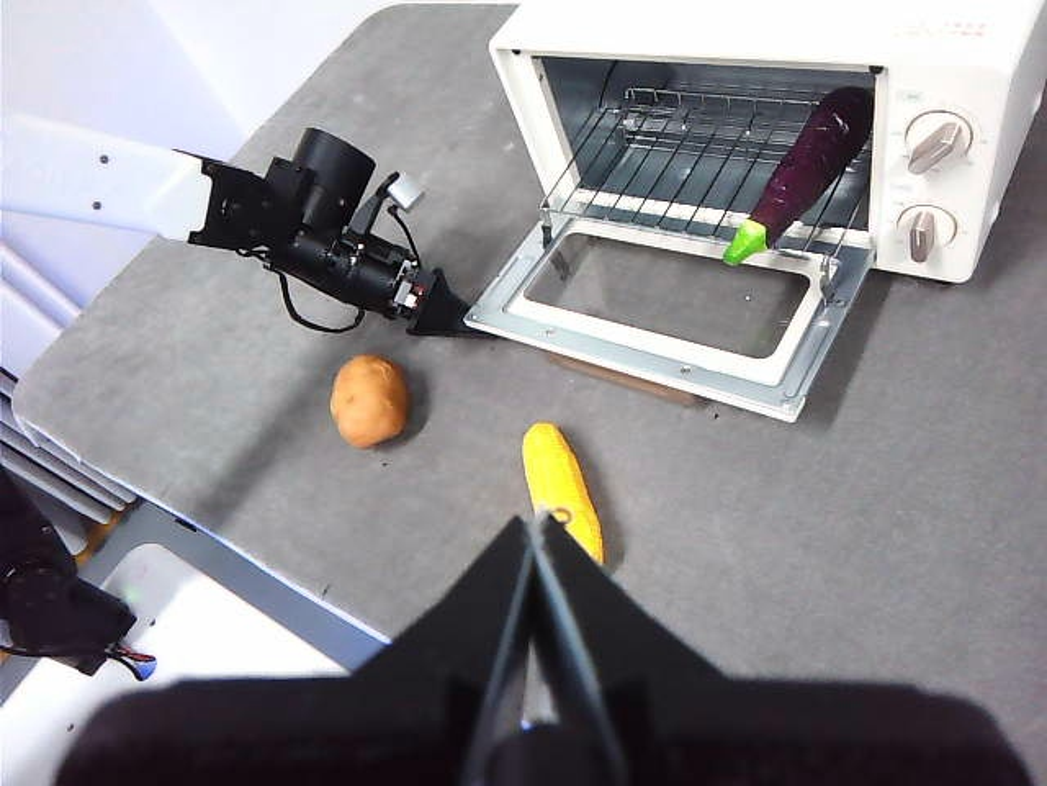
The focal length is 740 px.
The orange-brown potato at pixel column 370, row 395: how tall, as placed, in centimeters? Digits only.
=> 5.5
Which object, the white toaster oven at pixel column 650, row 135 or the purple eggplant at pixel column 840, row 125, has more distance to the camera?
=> white toaster oven
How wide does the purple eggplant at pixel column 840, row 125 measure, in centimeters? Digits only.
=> 3.6
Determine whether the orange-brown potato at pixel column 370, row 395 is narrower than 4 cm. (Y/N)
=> N.
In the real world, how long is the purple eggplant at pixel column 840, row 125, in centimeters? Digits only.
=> 14.0
